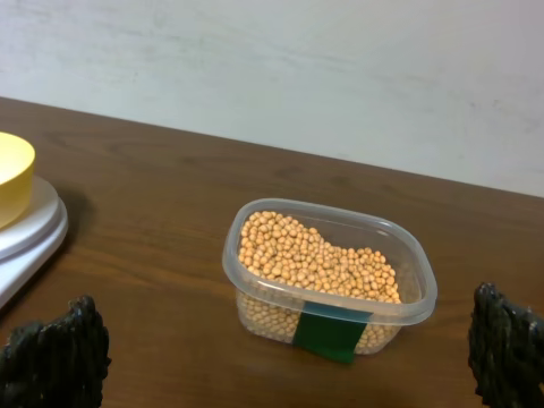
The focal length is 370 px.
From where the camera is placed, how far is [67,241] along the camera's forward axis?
0.35 meters

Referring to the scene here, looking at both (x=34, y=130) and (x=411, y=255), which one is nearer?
(x=411, y=255)

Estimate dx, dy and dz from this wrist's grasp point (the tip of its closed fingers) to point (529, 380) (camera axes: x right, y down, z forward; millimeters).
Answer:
(46, -2, -28)

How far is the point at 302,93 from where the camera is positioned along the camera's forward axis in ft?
1.88

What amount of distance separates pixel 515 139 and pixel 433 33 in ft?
0.75

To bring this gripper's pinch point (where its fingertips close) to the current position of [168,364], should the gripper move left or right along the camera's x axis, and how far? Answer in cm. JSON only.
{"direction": "left", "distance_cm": 7.5}

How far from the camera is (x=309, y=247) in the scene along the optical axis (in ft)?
1.00

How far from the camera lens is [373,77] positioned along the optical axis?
0.56 m

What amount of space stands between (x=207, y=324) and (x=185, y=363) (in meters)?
0.04

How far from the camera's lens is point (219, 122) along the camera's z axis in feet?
1.99

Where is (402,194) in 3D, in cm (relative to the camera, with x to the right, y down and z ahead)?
(19.4, -1.4, 54.0)

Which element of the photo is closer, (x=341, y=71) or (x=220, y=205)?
(x=220, y=205)

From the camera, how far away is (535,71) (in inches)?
21.14

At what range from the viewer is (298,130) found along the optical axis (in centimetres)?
60.4

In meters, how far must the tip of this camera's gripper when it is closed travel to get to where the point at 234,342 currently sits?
0.20

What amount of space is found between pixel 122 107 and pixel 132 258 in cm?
35.2

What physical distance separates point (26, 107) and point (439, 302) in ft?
2.16

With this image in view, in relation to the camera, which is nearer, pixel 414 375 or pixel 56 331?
pixel 56 331

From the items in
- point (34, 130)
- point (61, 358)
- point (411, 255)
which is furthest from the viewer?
point (34, 130)

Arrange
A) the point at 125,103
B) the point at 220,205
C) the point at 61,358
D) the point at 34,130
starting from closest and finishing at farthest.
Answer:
the point at 61,358 → the point at 220,205 → the point at 34,130 → the point at 125,103

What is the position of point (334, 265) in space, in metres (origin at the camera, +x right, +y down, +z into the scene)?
(0.051, 0.050, 0.296)

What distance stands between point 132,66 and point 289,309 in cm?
48.3

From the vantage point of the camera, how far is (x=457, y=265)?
16.15 inches

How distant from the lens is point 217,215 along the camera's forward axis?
0.42 meters

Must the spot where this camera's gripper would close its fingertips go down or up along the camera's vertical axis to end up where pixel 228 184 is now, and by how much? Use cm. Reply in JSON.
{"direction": "up", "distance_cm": 6.1}

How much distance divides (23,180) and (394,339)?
0.33 meters

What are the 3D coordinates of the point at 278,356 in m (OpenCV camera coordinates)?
(0.005, 0.115, 0.279)
